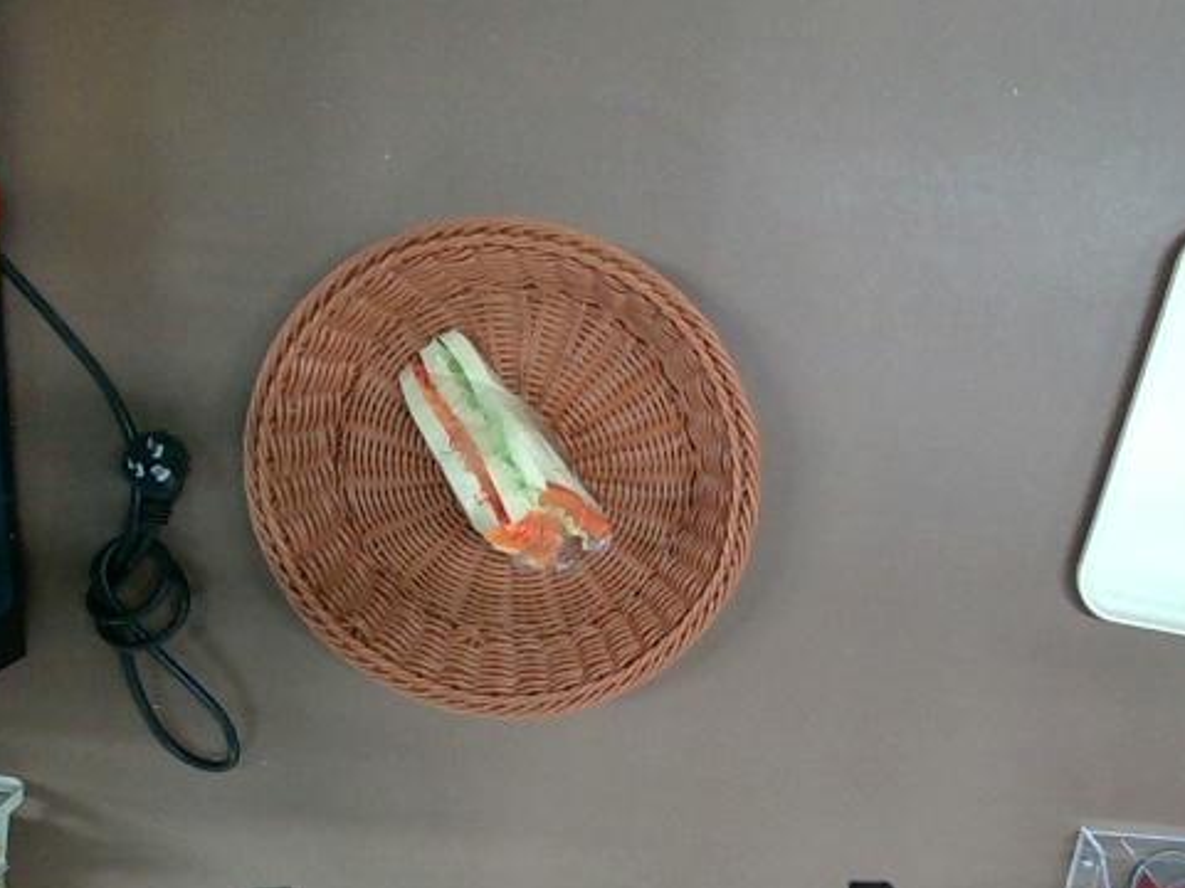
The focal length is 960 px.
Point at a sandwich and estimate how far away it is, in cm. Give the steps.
Pixel: (497, 455)
Edge pixels: (453, 492), (539, 429)
Apparent size = √((539 - 453)² + (492 - 429)²) = 107 px
Actual size ≈ 6.0 cm
Depth = focal length × actual size / apparent size = 960 × 6.0 / 107 = 53.8 cm
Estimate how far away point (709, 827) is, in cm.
65.8
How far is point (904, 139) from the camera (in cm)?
56.8
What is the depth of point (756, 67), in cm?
55.4
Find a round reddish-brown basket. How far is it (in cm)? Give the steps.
Pixel: (655, 316)
Edge pixels: (243, 468), (761, 468)
Apparent size = 761 - 243 = 518 px
Actual size ≈ 29.6 cm
Depth = focal length × actual size / apparent size = 960 × 29.6 / 518 = 54.9 cm
